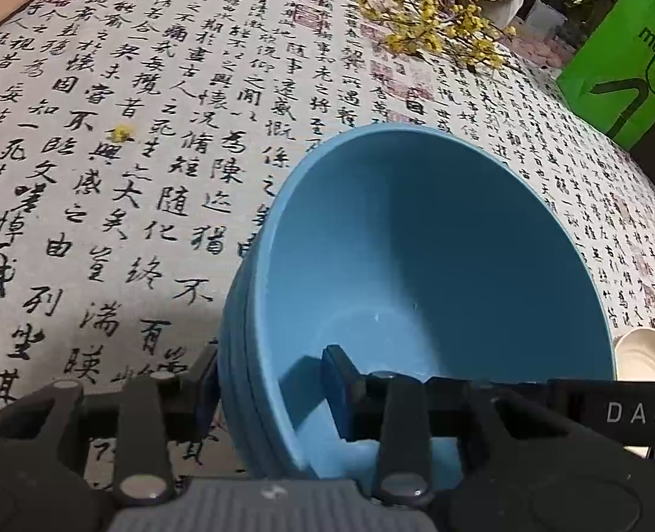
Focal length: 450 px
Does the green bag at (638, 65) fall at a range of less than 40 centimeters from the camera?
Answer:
no
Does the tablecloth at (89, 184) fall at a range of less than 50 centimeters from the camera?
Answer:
yes
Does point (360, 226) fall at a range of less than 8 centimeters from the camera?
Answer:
no
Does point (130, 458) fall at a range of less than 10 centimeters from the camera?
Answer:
yes
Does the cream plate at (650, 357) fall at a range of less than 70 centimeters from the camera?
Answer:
yes
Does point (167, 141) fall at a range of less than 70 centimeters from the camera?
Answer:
yes
